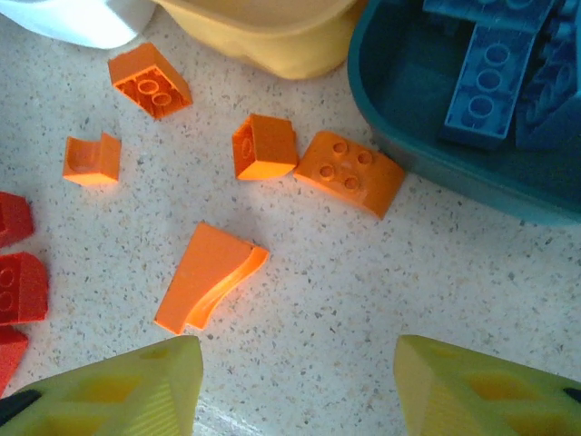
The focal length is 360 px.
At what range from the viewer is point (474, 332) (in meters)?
0.194

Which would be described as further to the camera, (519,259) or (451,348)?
(519,259)

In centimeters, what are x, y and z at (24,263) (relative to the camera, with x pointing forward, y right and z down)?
(24.0, -18.3, 2.9)

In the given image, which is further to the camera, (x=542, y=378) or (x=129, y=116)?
(x=129, y=116)

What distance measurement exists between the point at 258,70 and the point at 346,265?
152 millimetres

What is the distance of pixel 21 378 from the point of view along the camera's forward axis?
0.250 meters

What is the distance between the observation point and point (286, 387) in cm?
21.0

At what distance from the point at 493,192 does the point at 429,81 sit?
9.8 cm

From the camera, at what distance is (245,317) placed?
0.223 metres

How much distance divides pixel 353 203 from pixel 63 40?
269mm

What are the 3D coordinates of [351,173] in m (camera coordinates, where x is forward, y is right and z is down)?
(0.205, 0.034, -0.028)

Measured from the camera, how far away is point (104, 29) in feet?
0.844

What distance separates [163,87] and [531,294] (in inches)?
10.23

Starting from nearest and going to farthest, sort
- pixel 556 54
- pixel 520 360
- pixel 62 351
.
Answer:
pixel 556 54, pixel 520 360, pixel 62 351

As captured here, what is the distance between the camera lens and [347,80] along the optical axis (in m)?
0.238

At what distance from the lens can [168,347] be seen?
8.2cm

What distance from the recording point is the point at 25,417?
56 mm

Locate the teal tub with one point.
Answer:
(428,174)
